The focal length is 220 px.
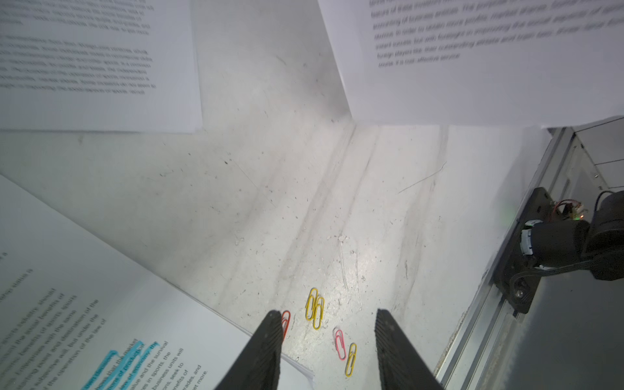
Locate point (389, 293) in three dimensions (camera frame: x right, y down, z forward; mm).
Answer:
(75, 103, 246)

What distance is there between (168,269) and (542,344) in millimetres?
494

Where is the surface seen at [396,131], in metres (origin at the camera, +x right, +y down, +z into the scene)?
(0.095, -0.078, 0.284)

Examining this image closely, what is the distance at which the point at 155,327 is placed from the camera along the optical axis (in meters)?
0.170

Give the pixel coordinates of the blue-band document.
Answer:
(101, 320)

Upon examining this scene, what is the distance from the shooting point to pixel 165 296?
0.174 metres

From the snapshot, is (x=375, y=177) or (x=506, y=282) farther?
(x=506, y=282)

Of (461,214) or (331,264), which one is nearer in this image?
(331,264)

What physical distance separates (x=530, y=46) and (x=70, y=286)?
329 mm

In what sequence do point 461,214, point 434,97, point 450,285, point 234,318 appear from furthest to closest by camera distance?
point 461,214 > point 450,285 > point 234,318 > point 434,97

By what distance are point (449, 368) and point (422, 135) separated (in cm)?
27.3

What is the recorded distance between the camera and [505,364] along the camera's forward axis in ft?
0.954

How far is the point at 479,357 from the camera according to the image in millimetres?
278

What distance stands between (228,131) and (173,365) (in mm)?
189

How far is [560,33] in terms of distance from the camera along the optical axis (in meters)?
0.113

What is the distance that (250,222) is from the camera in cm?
20.6

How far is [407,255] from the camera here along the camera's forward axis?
26.2 cm

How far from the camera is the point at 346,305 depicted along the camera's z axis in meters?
0.227
